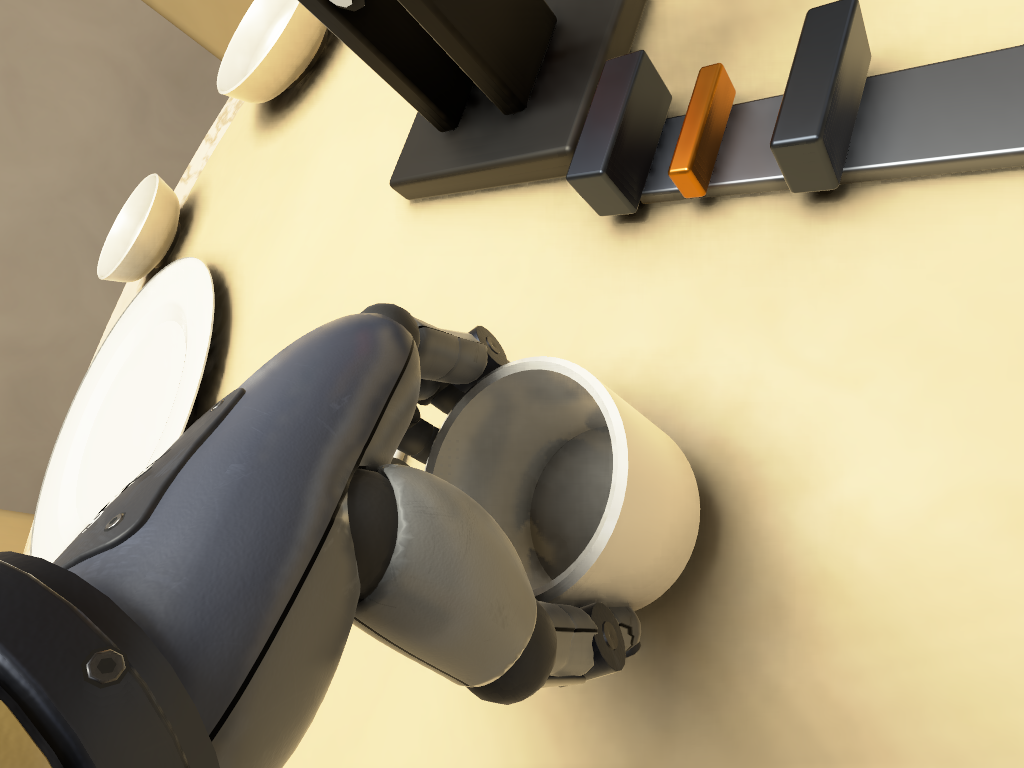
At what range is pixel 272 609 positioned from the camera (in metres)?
0.074

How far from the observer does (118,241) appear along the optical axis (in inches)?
28.82

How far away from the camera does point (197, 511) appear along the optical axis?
79 mm

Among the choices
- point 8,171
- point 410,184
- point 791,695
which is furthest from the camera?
point 8,171

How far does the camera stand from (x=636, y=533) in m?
0.144

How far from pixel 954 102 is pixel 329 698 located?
34.2 cm

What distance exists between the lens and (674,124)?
0.837 feet

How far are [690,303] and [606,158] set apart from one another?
0.218 feet

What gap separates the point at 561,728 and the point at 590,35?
311 mm

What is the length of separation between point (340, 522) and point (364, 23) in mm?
290

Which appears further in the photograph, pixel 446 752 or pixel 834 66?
pixel 446 752

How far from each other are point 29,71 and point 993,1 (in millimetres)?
3008

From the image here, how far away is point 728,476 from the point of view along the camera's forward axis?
19.6cm

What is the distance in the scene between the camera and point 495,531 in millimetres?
110

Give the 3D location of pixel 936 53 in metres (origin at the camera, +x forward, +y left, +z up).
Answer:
(0.202, -0.147, 0.114)

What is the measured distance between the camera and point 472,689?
0.387 ft

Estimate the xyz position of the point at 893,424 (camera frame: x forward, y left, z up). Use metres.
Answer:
(0.172, -0.112, -0.012)

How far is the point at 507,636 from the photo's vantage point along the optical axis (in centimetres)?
10.9

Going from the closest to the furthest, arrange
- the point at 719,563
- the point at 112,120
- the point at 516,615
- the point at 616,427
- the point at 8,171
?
the point at 516,615
the point at 616,427
the point at 719,563
the point at 8,171
the point at 112,120

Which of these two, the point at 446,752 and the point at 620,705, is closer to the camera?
the point at 620,705

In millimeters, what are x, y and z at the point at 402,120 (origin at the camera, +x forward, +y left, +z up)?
(437, 82, 197)

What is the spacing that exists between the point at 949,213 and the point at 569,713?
8.07 inches

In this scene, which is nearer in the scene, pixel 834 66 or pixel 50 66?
pixel 834 66
